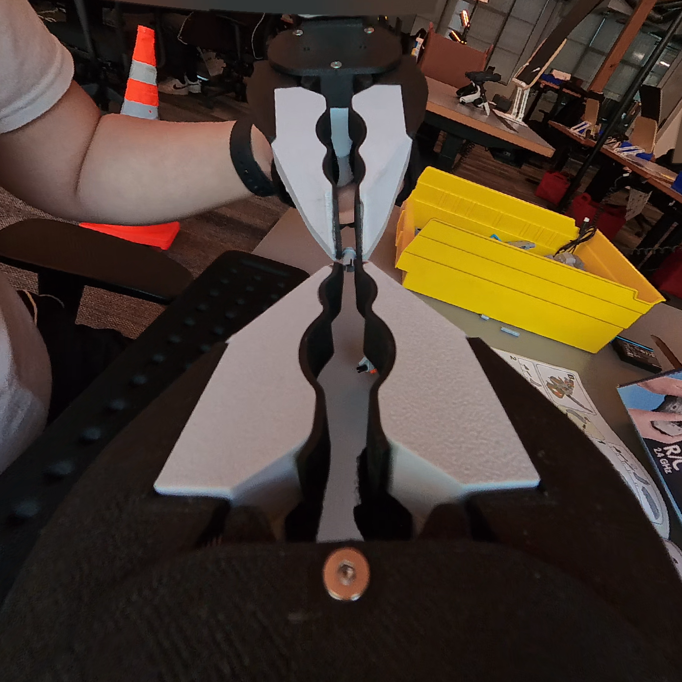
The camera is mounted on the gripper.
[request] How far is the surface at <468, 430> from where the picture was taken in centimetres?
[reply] 7.5
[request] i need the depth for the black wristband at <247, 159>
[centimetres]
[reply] 29.4
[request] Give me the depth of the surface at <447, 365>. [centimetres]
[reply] 8.9
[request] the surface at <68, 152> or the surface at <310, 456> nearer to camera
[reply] surface at <310, 456>
